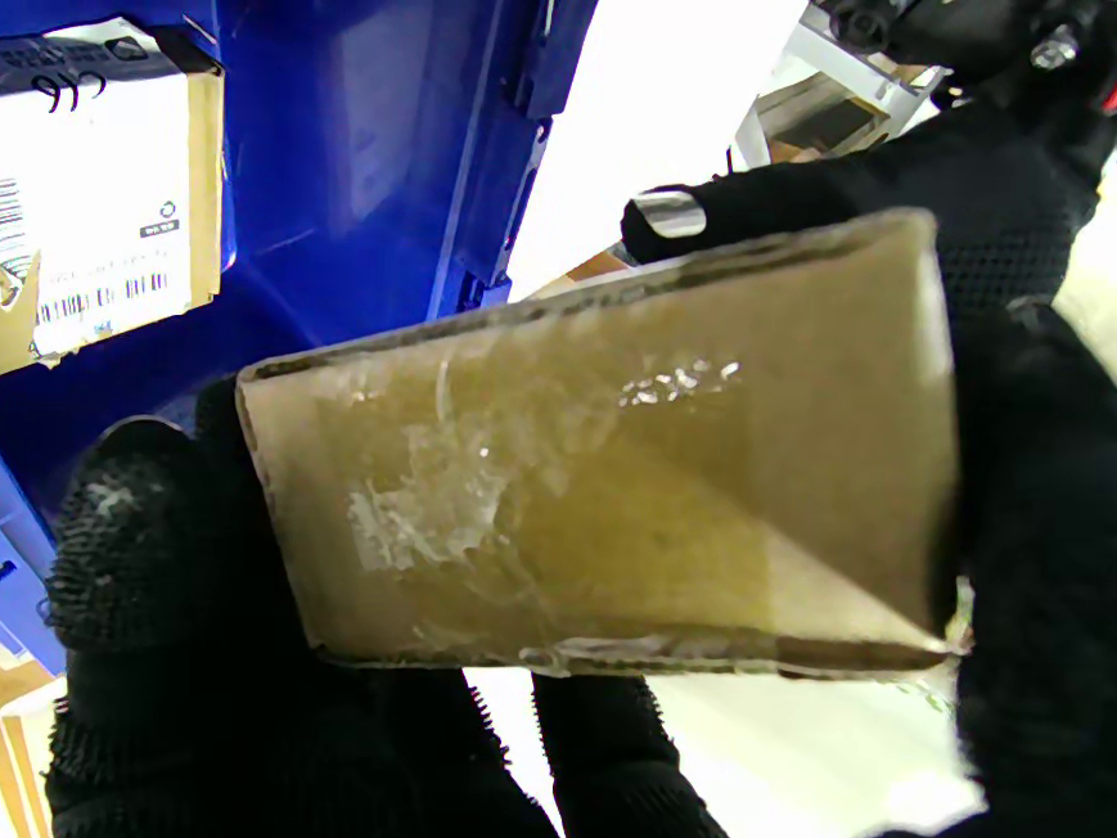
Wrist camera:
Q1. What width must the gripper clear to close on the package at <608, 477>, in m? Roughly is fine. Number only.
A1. 0.04

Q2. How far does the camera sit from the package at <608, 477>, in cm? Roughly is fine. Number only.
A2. 8

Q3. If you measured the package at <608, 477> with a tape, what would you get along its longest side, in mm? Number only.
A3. 80

